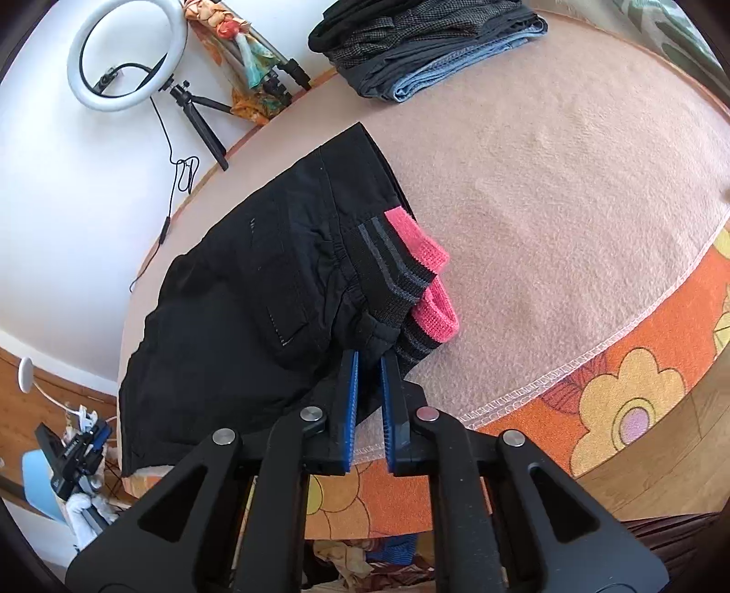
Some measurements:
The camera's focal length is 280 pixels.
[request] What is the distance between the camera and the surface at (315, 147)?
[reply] The depth is 282 millimetres.
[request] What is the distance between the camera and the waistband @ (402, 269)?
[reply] The depth is 128 millimetres.
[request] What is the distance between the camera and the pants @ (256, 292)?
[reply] The depth is 183 millimetres.
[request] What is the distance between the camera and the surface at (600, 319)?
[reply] The depth is 97 millimetres.
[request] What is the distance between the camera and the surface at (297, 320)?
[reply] The depth is 157 millimetres.
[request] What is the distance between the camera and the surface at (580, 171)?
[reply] The depth is 124 millimetres.
